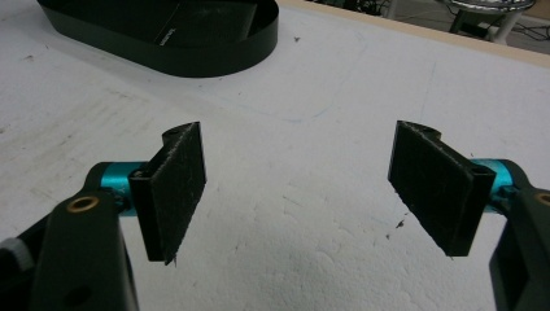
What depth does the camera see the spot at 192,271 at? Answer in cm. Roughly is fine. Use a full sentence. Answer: The spot at 192,271 lies at roughly 15 centimeters from the camera.
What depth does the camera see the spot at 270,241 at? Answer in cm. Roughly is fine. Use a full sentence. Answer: From the viewpoint of this photo, the spot at 270,241 is 16 centimeters away.
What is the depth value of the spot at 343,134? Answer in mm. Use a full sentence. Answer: Looking through the camera, the spot at 343,134 is about 215 millimeters away.
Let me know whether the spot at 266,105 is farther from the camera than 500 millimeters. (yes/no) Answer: no
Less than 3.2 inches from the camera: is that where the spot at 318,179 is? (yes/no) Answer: no
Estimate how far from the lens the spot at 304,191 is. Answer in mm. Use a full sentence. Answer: The estimated depth of the spot at 304,191 from the camera is 181 millimeters.
